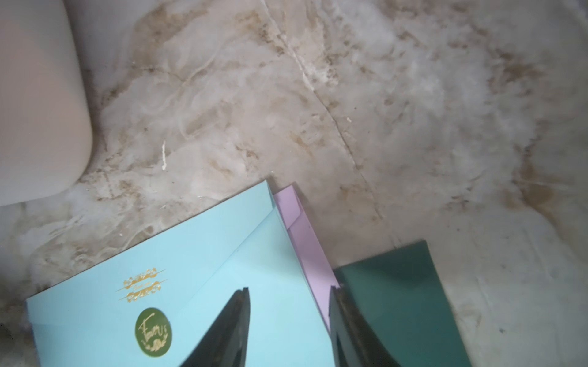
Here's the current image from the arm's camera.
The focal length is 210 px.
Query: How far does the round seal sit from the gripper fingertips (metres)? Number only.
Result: 0.125
